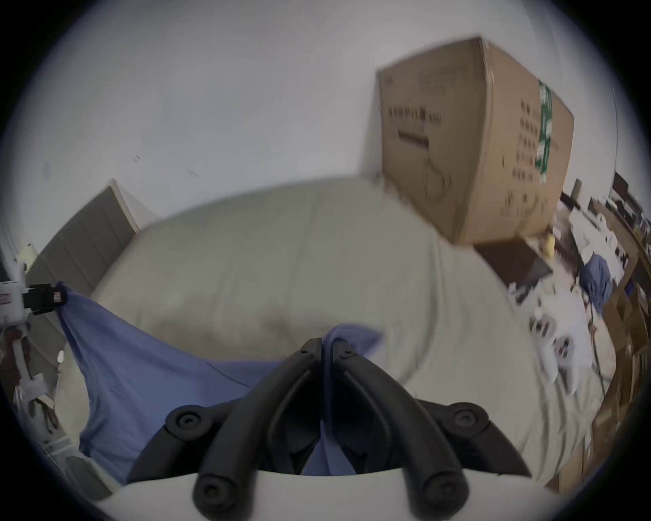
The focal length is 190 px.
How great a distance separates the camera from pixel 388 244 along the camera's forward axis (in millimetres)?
447

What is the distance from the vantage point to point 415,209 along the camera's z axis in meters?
0.57

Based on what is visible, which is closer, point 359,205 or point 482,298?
point 482,298

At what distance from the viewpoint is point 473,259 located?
379 millimetres

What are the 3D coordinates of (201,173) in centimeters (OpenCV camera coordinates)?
(-61.3, -43.2, 76.9)

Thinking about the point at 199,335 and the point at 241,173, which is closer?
the point at 199,335

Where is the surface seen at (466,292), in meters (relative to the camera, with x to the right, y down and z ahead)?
(0.282, 0.063, 0.315)

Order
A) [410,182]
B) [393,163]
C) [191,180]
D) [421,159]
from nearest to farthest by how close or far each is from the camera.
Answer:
[421,159] < [410,182] < [393,163] < [191,180]

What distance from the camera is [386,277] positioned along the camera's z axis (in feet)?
1.22

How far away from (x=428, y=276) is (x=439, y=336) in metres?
0.13

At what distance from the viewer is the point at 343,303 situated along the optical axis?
1.106 feet

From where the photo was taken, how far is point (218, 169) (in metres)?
0.77

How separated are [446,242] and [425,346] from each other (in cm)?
30.1

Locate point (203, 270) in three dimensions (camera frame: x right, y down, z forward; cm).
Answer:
(-32.0, 2.5, 44.5)

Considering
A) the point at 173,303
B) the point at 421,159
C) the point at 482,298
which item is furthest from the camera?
the point at 421,159

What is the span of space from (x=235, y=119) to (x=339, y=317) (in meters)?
0.88

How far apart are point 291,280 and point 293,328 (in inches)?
4.38

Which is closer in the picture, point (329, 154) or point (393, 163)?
point (393, 163)

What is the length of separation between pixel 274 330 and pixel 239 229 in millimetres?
394

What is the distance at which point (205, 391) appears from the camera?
0.701 ft

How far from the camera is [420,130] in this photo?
0.44 meters

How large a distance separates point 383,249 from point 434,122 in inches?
14.72

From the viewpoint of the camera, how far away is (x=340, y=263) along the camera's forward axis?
0.41m
